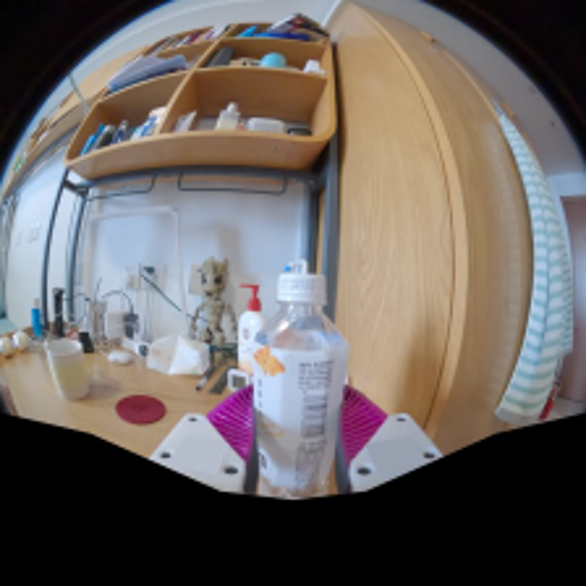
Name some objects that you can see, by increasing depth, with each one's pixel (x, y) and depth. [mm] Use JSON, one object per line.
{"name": "red round coaster", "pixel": [137, 409], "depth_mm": 243}
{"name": "small white bottle", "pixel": [228, 119], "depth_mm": 380}
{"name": "white computer mouse", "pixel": [119, 357], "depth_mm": 386}
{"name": "white tissue pack", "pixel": [176, 354], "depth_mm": 415}
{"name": "small white bottle", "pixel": [252, 320], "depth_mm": 426}
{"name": "groot figurine", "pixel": [207, 320], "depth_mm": 509}

